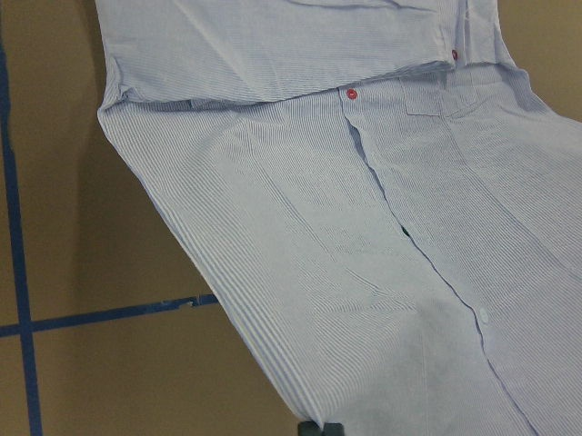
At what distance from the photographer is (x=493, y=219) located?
44.1cm

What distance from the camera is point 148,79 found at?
378mm

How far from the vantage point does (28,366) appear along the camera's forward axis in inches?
14.61

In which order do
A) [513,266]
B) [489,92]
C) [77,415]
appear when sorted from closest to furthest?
[77,415]
[513,266]
[489,92]

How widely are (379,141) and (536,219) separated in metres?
0.183

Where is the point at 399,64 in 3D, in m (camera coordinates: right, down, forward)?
(0.123, -0.178, 0.482)

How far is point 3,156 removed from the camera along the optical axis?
381 millimetres

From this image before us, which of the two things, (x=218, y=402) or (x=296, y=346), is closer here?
(x=296, y=346)

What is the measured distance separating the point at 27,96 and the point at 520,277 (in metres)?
0.497

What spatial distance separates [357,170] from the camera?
433mm

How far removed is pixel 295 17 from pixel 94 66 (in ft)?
0.672

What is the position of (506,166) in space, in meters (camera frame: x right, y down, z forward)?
(0.256, -0.064, 0.502)

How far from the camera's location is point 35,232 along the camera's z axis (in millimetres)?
387

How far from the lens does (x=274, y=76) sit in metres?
0.419

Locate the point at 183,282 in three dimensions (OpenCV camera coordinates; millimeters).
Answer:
(-108, 62, 423)

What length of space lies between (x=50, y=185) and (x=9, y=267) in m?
0.081

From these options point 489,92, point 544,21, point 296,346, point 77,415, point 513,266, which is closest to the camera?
point 296,346

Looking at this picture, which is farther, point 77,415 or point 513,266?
point 513,266

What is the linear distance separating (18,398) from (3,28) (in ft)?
1.095

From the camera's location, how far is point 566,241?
1.403 ft

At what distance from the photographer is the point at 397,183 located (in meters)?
0.445

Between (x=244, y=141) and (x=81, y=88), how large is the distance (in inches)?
6.58

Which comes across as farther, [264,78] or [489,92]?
[489,92]
